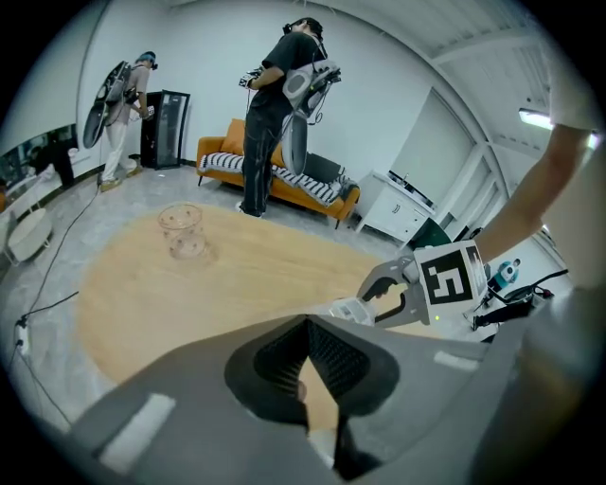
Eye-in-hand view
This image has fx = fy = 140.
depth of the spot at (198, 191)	1.25 m
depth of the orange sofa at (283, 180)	1.30 m
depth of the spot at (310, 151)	1.67 m
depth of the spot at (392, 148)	1.59 m
